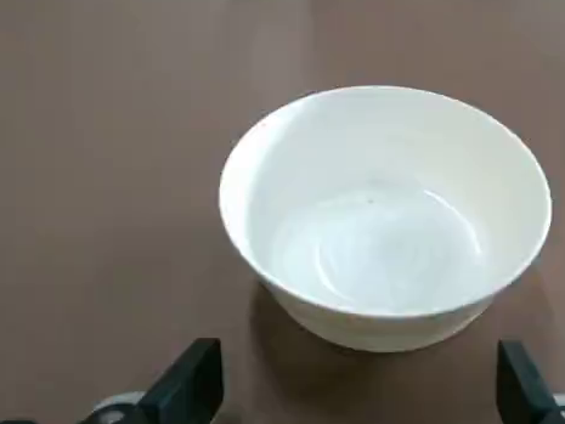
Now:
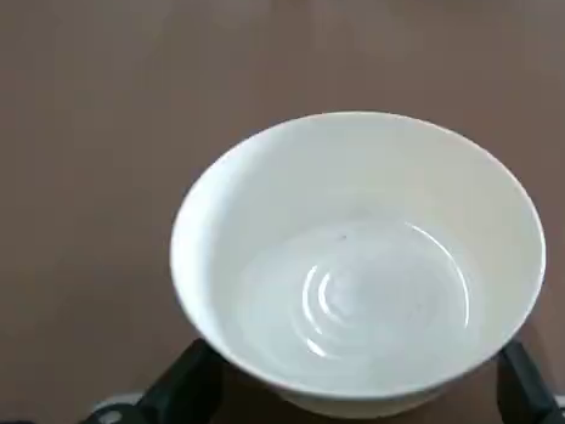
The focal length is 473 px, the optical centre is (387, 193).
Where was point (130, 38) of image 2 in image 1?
[161, 25]
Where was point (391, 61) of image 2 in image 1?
[405, 47]
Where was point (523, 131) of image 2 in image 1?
[528, 111]
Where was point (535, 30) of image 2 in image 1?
[539, 21]
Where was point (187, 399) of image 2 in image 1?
on the gripper
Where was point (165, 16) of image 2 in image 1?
[193, 5]
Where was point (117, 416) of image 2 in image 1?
on the gripper
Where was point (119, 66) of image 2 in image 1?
[153, 50]
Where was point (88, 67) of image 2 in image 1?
[125, 51]
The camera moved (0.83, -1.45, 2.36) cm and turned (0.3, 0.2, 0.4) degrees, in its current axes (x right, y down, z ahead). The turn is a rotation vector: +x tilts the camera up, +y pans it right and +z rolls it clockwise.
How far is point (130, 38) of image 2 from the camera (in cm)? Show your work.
In image 1: (161, 25)
Lens distortion: small
Without the rotation = (161, 25) rotated by (-0.3, -0.2, -0.4) degrees = (158, 29)
Parallax in x = 158 - 130 = 28 px
Pixels from centre = 158 - 387 = -229 px
Depth = (focal length × move right - pixels from centre × move ahead) / parallax = (473 × 0.83 - (-229) × 2.36) / 28 = (392.59 - (-540.44)) / 28 = 933.03 / 28 = 33.3 cm
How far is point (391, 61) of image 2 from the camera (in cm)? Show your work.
In image 1: (405, 47)
Lens distortion: small
Without the rotation = (405, 47) rotated by (-0.3, -0.2, -0.4) degrees = (402, 50)
Parallax in x = 402 - 391 = 11 px
Pixels from centre = 402 - 387 = 15 px
Depth = (focal length × move right - pixels from centre × move ahead) / parallax = (473 × 0.83 - 15 × 2.36) / 11 = (392.59 - 35.4) / 11 = 357.19 / 11 = 32.5 cm
